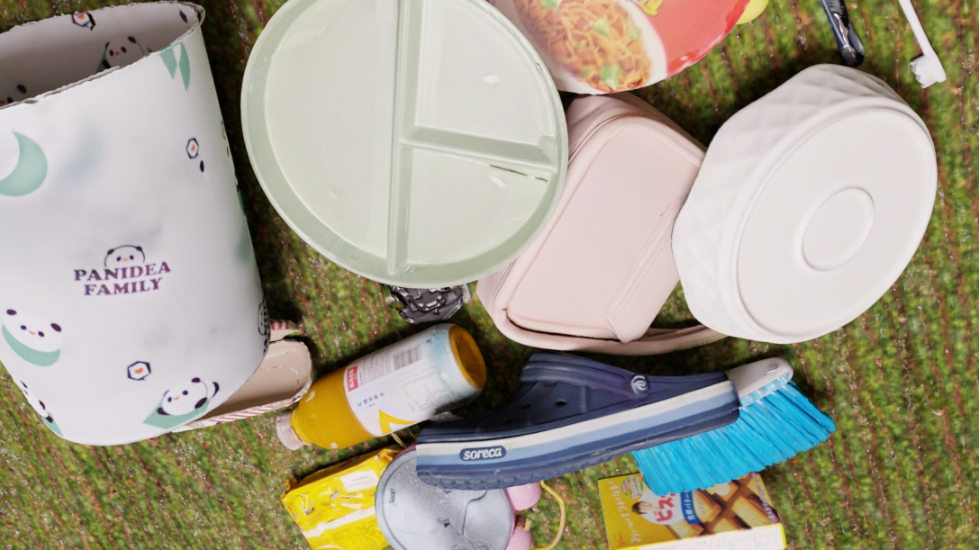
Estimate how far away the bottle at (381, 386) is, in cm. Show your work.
Opposite edges: (279, 439), (481, 350)
Real size: about 18.5 cm
Apparent size = sqrt((481 - 279)^2 + (439 - 350)^2) = 221 px
Focal length: about 830 px
Distance = focal length * real size / apparent size = 830 * 18.5 / 221 = 69.5 cm
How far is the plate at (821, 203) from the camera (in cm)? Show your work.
Opposite edges: (807, 67), (807, 340)
Real size: about 18.9 cm
Apparent size = 340 - 67 = 273 px
Distance = focal length * real size / apparent size = 830 * 18.9 / 273 = 57.5 cm
